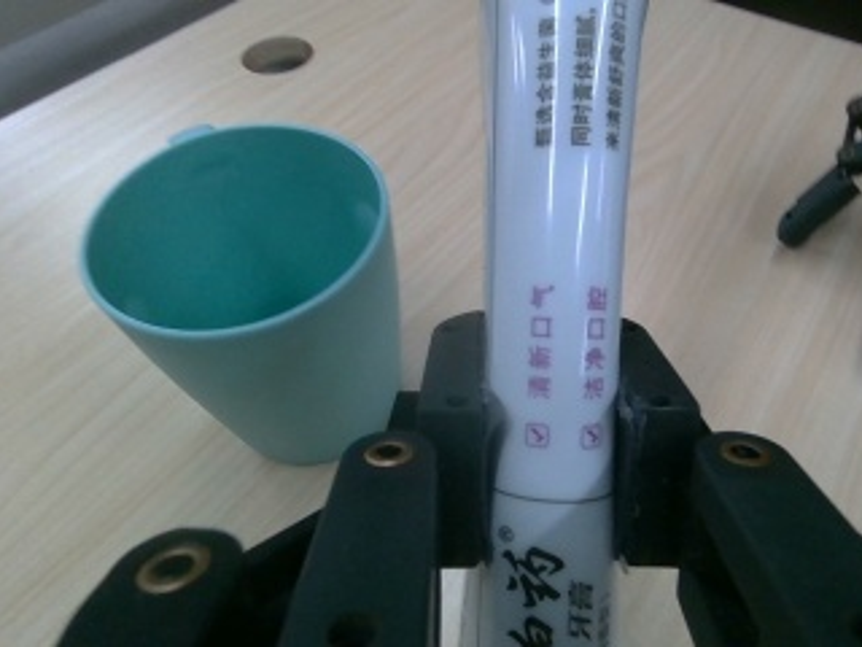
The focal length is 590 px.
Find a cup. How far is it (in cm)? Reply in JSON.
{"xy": [238, 254], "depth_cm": 22.1}
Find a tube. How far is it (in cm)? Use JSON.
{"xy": [561, 60], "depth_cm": 7.5}
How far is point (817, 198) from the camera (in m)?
0.279
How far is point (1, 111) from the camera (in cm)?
148.4
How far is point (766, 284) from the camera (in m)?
0.284
